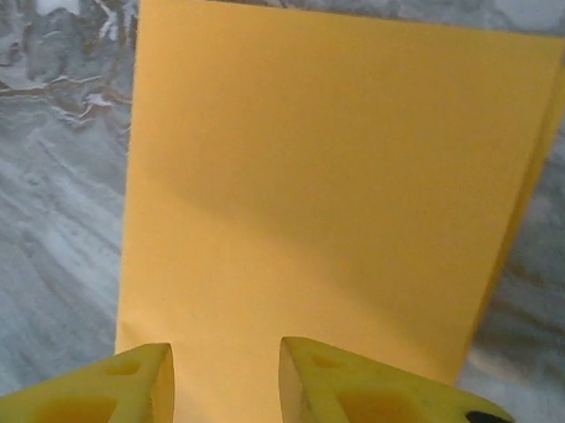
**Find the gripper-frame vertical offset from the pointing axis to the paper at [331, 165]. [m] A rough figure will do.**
0.03m up.

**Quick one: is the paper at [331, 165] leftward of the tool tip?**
No.

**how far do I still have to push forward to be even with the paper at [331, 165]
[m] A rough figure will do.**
0.03m.

